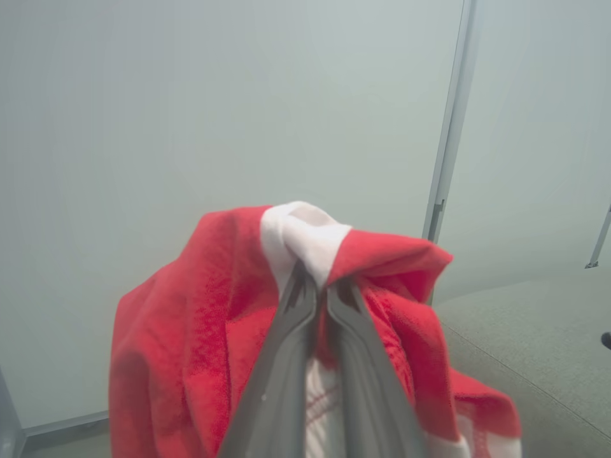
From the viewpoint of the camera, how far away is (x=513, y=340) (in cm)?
46.5

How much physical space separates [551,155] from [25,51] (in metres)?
1.327

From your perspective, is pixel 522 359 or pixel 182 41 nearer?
pixel 522 359

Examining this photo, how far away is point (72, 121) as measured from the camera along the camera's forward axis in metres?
0.484

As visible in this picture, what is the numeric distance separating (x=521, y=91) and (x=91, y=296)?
1.153 metres

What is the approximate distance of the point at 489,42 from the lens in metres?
0.749

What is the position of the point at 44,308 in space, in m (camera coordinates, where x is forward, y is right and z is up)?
(0.536, -0.445, -0.135)

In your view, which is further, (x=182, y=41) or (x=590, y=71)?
(x=590, y=71)

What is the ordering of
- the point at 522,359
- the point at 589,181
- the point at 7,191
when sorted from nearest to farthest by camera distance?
the point at 522,359 < the point at 7,191 < the point at 589,181

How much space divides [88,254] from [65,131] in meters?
0.199

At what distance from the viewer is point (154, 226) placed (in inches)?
22.65

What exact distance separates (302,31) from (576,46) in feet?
2.954

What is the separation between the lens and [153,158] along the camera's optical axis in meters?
0.543

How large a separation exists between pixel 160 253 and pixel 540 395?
0.649 m

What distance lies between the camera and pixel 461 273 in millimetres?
996

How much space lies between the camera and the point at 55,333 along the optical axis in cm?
55.4

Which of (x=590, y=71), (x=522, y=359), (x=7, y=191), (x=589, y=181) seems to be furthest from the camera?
(x=589, y=181)

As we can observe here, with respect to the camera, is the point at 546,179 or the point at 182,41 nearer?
the point at 182,41

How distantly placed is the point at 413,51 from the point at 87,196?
698mm

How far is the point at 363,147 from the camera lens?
2.312ft

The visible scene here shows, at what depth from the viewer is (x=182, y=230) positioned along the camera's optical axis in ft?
1.955

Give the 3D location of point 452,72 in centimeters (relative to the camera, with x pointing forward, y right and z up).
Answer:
(73.7, 35.7, 38.0)

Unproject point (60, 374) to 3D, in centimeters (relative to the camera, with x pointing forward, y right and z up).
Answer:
(57.5, -45.6, -27.0)
